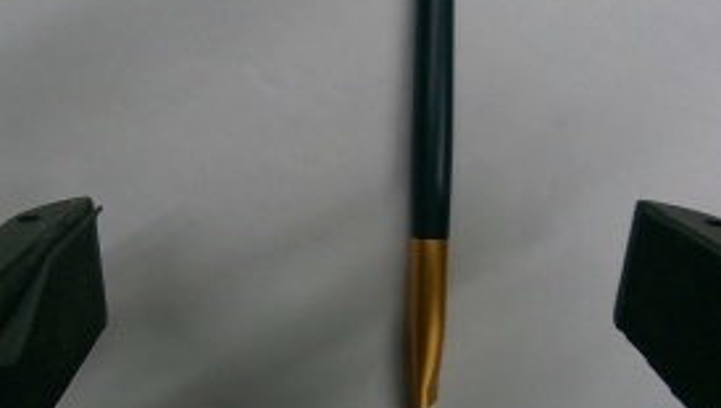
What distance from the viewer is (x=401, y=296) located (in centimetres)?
12.0

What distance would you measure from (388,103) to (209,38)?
0.123 feet

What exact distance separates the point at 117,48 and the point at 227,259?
0.045 metres

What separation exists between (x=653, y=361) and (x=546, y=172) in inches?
1.80

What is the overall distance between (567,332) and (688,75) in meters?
0.062

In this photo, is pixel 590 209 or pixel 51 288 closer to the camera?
pixel 51 288

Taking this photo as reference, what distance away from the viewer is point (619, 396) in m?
0.134

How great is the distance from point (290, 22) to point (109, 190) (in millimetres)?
48

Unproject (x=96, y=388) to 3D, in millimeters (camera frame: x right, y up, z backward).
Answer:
(-52, -36, -108)

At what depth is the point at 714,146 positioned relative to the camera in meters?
0.133

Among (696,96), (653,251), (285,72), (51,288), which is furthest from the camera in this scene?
(696,96)

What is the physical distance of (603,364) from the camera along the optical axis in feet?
0.435

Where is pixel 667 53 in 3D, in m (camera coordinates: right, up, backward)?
(0.066, 0.032, -0.129)

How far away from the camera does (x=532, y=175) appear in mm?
124

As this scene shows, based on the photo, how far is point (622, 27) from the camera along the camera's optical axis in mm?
126

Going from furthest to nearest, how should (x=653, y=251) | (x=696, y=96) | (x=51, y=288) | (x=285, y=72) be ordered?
(x=696, y=96) → (x=285, y=72) → (x=653, y=251) → (x=51, y=288)

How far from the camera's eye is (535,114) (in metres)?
0.123

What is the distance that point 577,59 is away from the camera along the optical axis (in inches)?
4.89

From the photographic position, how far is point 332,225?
11.6cm

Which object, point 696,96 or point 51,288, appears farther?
point 696,96

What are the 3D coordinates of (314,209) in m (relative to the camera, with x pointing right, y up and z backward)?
(-0.009, -0.001, -0.114)

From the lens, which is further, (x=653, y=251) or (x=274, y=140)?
(x=274, y=140)
